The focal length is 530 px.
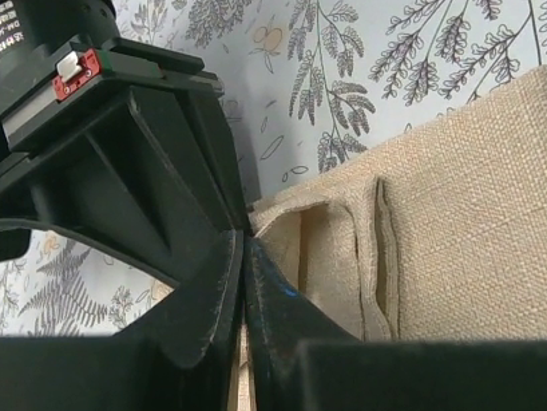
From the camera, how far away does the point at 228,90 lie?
24.0 centimetres

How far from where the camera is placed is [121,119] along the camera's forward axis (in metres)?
0.163

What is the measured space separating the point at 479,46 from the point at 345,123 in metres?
0.049

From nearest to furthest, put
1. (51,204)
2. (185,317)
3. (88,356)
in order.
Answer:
(88,356), (185,317), (51,204)

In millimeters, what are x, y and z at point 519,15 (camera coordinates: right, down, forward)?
(72, -55, 152)

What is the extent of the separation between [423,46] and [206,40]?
132mm

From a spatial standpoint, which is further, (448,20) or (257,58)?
(257,58)

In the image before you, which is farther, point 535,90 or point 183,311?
point 535,90

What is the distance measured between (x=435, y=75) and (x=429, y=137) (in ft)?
0.113

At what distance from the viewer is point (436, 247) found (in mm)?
130

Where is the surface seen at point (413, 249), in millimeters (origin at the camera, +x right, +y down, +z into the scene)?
(35, 11, 134)

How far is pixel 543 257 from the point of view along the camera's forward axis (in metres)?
0.109

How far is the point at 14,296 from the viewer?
0.325m

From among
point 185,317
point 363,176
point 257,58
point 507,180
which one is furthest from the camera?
point 257,58

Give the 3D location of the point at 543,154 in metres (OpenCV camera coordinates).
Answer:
(0.058, -0.011, 0.115)

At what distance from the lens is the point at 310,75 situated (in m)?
0.204

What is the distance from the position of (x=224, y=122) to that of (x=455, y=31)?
84mm

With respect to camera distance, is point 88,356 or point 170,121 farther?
point 170,121

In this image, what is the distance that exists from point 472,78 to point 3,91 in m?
0.147

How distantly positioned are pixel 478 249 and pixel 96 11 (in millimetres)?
158

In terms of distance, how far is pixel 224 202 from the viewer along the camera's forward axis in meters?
0.170

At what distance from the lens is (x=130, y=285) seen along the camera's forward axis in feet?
0.789

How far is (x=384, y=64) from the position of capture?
0.593 ft
